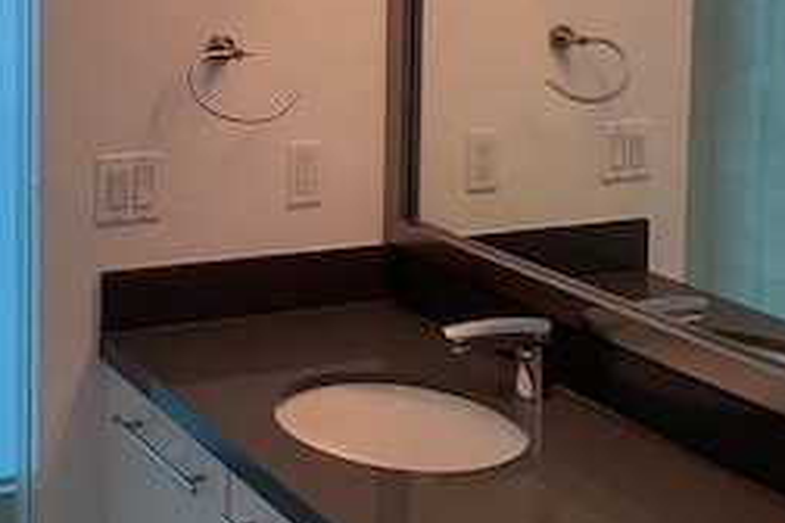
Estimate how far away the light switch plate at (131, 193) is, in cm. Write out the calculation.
Edge pixels: (127, 152), (127, 224)
Physical size: about 12.1 cm
Size in the image = 224 - 152 = 72 px
Focal length: about 1510 px
Distance = focal length * physical size / size in the image = 1510 * 12.1 / 72 = 253.8 cm
